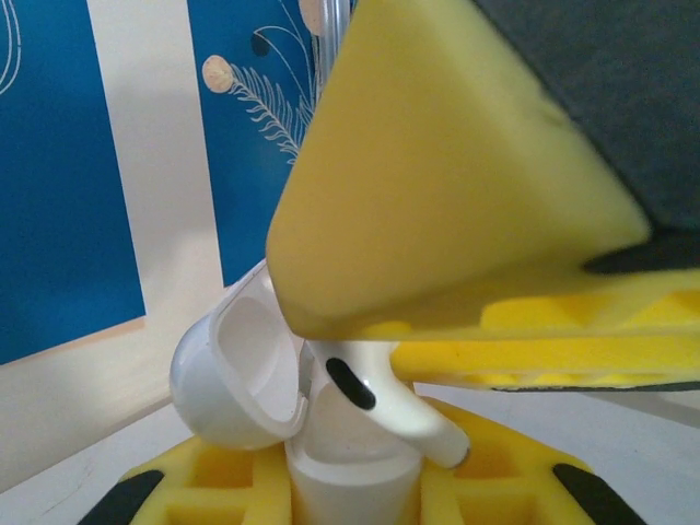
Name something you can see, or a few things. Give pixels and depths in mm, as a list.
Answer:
- white earbud [378,399]: 60 mm
- white charging case [348,465]: 56 mm

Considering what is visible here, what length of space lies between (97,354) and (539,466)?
585mm

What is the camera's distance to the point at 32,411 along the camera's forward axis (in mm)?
482

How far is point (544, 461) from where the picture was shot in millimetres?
63

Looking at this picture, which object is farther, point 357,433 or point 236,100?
point 236,100

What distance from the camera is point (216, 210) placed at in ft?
2.08

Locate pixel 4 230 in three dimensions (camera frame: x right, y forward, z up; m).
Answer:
(-0.357, 0.439, 0.033)

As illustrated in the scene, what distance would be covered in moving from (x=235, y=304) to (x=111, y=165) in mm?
528

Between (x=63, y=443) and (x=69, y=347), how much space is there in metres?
0.12

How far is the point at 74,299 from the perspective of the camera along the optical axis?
0.50 metres

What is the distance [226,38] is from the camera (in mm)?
606

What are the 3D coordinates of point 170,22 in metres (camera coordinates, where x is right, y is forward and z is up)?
(-0.229, 0.539, 0.303)

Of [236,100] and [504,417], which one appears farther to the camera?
[236,100]

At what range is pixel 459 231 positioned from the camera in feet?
0.10

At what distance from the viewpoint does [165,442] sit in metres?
0.51

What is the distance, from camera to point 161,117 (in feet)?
1.80

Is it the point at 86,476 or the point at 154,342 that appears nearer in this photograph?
the point at 86,476

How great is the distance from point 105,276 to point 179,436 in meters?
0.22
